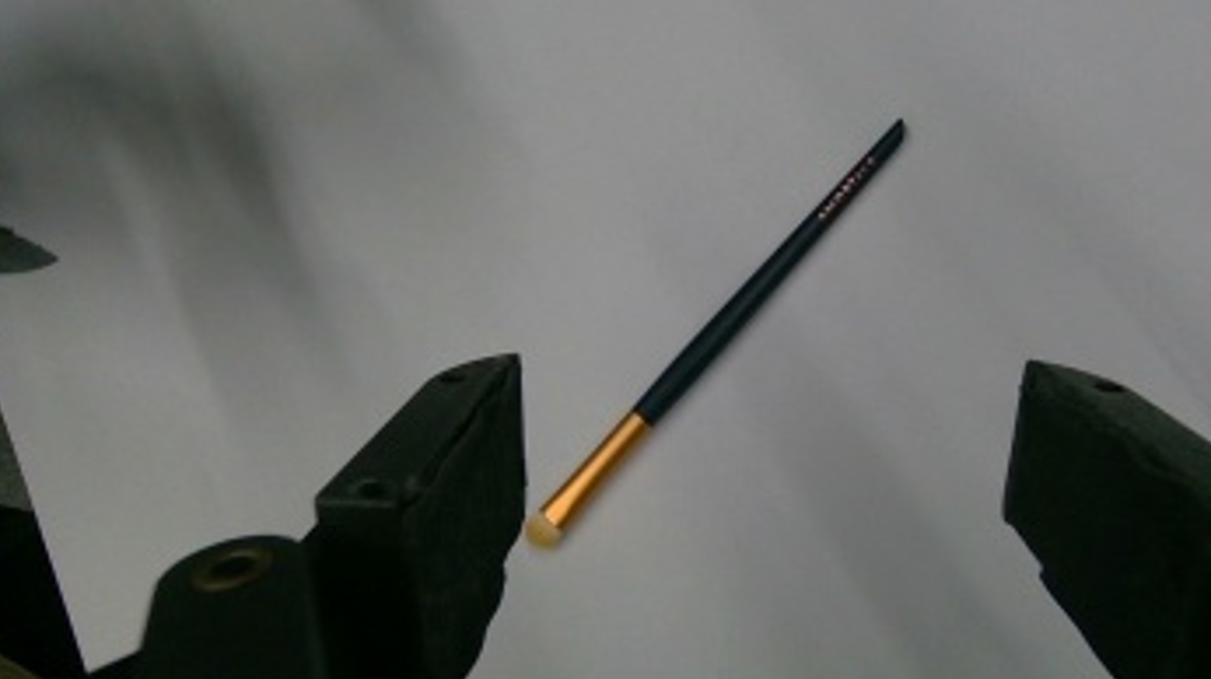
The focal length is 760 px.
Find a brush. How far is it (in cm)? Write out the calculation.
Position in the image: (722, 337)
Opposite edges: (532, 543), (901, 122)
Apparent size = sqrt((901 - 532)^2 + (543 - 122)^2) = 560 px
Real size ≈ 15.4 cm
Depth = focal length * real size / apparent size = 760 * 15.4 / 560 = 20.9 cm
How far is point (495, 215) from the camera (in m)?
0.231
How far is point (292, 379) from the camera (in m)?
0.227
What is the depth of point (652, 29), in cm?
23.9
